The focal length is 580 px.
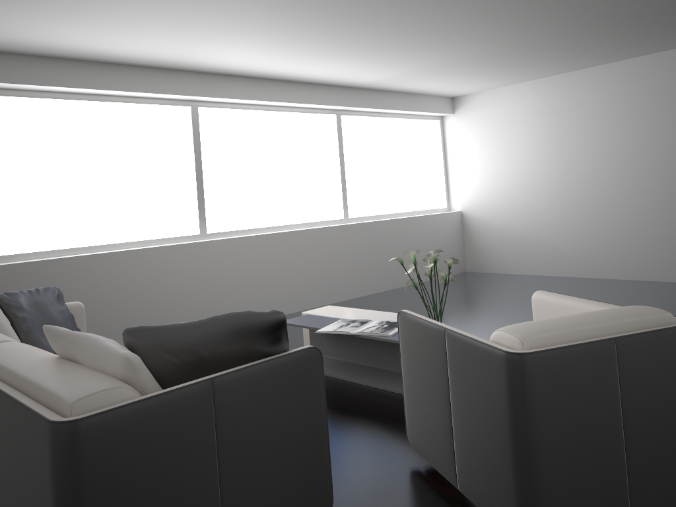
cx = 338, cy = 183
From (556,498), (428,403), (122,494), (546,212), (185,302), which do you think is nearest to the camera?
(122,494)

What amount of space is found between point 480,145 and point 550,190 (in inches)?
46.8

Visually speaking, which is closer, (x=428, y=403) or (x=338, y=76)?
(x=428, y=403)

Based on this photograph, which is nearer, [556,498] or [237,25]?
[556,498]

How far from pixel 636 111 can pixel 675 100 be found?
41 centimetres

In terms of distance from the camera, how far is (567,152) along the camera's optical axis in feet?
23.4

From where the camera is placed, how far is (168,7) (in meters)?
3.78

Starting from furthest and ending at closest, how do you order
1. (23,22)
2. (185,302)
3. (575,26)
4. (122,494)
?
1. (185,302)
2. (575,26)
3. (23,22)
4. (122,494)

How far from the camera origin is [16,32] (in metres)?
4.04

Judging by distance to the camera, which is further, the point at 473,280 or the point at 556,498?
the point at 473,280

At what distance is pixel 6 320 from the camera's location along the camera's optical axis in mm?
2957

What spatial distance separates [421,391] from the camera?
7.92 ft

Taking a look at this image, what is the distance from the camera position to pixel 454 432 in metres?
2.17

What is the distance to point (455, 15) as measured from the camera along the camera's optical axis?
4.43 metres

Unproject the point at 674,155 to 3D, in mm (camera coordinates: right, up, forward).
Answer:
(3614, 304, 6246)

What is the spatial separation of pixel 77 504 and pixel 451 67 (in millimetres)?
5549

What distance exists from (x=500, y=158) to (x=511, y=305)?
267 cm

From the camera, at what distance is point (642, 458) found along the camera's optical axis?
1886mm

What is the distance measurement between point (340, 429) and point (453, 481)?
88 cm

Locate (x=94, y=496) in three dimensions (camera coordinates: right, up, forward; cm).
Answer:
(-63, -81, 150)

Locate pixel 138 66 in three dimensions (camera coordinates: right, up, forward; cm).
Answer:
(-180, 106, 523)

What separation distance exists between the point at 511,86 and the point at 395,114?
1556 mm

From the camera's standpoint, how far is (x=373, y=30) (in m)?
4.67
